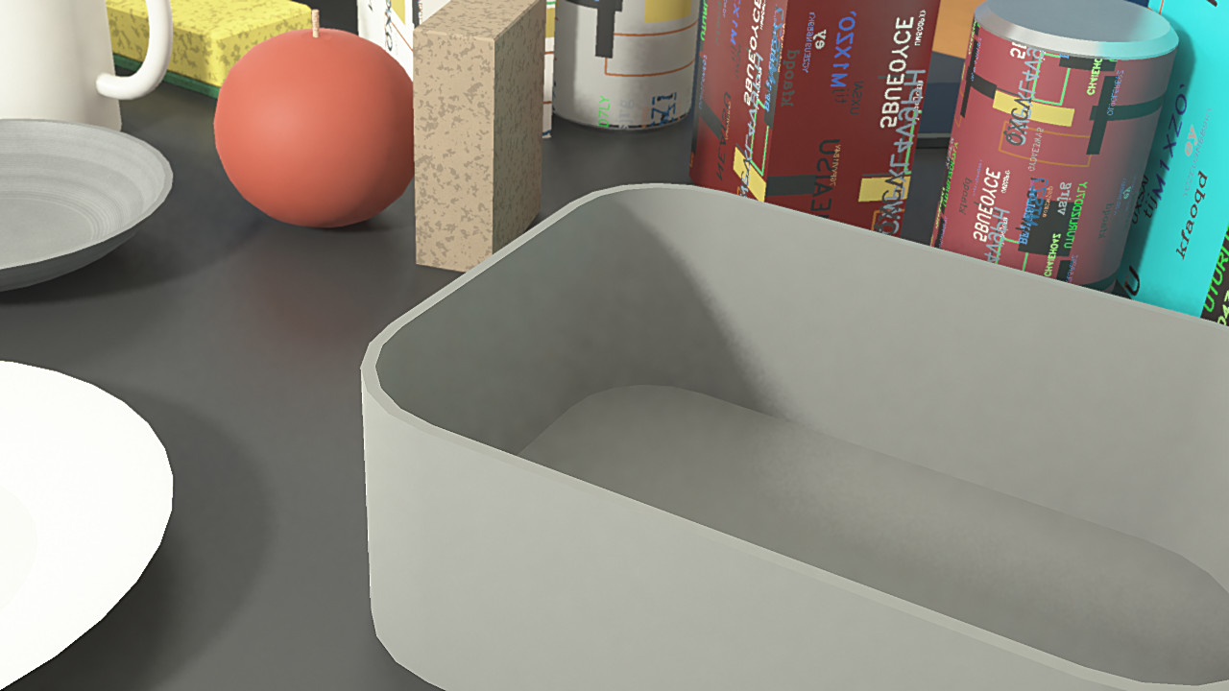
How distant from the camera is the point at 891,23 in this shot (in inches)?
20.71

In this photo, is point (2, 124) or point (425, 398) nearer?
point (425, 398)

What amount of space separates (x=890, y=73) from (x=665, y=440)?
18.3 centimetres

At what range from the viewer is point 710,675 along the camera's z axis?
0.31 meters

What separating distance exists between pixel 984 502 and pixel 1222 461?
0.07 m

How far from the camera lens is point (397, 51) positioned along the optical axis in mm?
676

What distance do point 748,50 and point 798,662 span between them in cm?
32.1

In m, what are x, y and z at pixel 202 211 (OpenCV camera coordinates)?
(-0.173, -0.056, 0.587)

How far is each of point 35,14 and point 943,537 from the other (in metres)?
0.43

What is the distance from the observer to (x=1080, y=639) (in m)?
0.38

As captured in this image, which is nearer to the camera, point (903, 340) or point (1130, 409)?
point (1130, 409)

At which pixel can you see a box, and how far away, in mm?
(477, 128), 519 mm

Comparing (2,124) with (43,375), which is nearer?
(43,375)

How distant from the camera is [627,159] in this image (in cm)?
66.0

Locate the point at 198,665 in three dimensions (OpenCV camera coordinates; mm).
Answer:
(-106, 82, 357)

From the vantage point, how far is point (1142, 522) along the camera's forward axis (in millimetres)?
418

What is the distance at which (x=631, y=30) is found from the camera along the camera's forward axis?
2.156 ft

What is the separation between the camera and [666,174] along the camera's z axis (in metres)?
0.65
